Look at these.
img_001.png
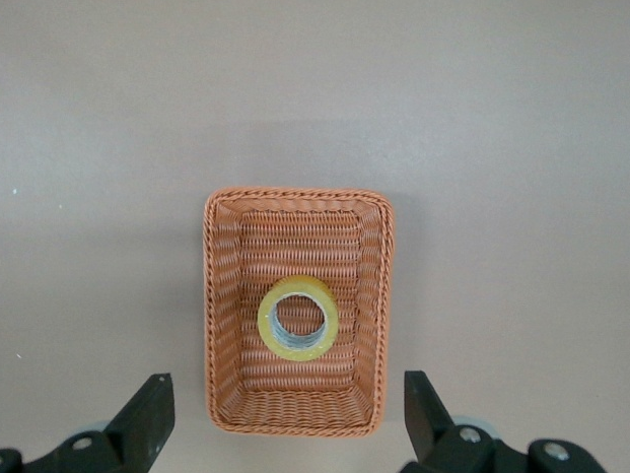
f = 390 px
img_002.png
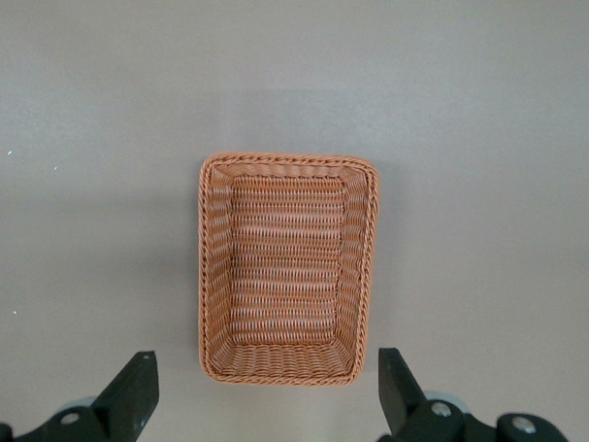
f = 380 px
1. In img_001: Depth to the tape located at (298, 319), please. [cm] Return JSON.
{"value_cm": 58.2}
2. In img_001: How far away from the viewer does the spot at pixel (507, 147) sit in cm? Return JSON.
{"value_cm": 53.8}
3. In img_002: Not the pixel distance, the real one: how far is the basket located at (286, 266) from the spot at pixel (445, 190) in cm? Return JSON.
{"value_cm": 27.1}
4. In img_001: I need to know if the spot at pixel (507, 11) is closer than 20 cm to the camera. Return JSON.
{"value": false}
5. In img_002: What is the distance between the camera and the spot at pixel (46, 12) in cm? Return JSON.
{"value_cm": 52.5}
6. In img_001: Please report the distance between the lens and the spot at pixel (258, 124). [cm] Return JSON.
{"value_cm": 54.7}
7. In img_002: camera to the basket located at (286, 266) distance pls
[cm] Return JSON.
{"value_cm": 59.0}
